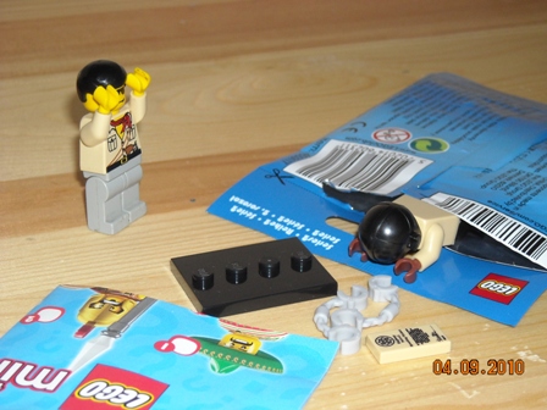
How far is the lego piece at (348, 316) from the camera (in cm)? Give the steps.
Edges: (325, 337), (391, 277)
True span ≈ 1.9 cm
Apparent span = √((391 − 325)² + (337 − 277)²) = 89 px
Focal length ≈ 1330 px
Depth = focal length × true span ÷ apparent span = 1330 × 1.9 ÷ 89 = 28.4 cm
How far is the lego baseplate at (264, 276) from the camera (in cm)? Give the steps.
Edges: (184, 291), (324, 267)
True span ≈ 3.3 cm
Apparent span = √((324 − 184)² + (291 − 267)²) = 142 px
Depth = focal length × true span ÷ apparent span = 1330 × 3.3 ÷ 142 = 30.9 cm
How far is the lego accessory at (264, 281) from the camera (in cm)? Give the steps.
Edges: (183, 289), (322, 265)
True span ≈ 3.2 cm
Apparent span = √((322 − 183)² + (289 − 265)²) = 141 px
Depth = focal length × true span ÷ apparent span = 1330 × 3.2 ÷ 141 = 30.2 cm
